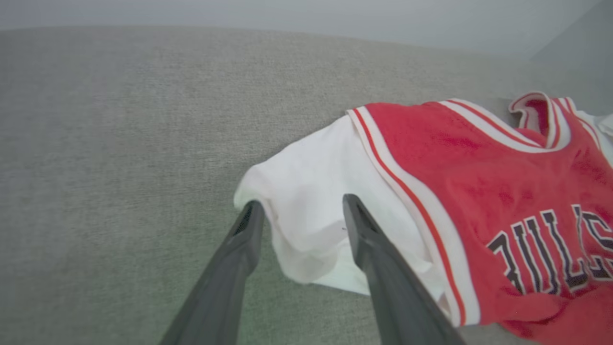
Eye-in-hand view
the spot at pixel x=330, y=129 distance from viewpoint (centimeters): 20
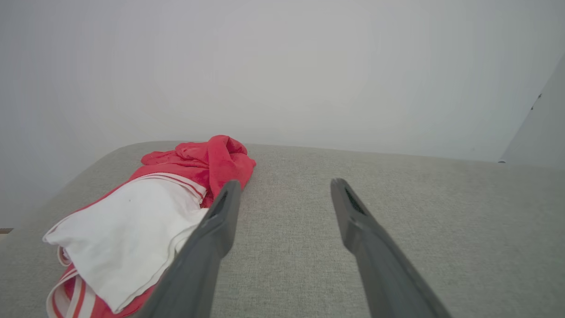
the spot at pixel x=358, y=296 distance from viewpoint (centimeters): 21
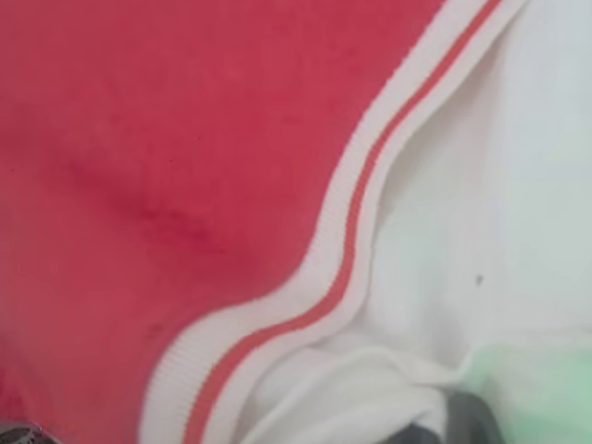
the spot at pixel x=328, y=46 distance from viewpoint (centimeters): 14
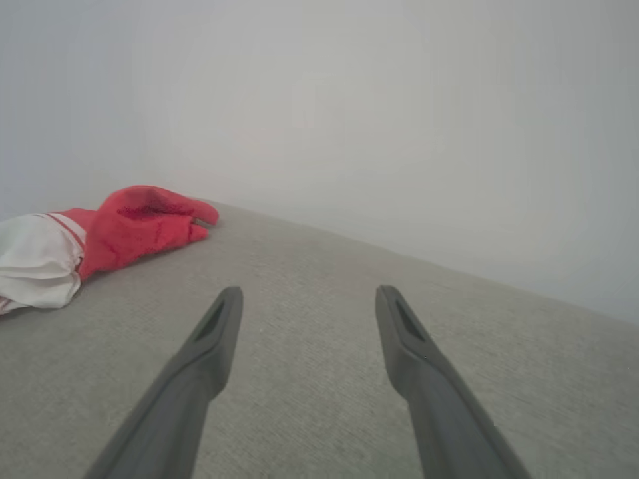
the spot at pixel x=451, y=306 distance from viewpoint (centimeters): 28
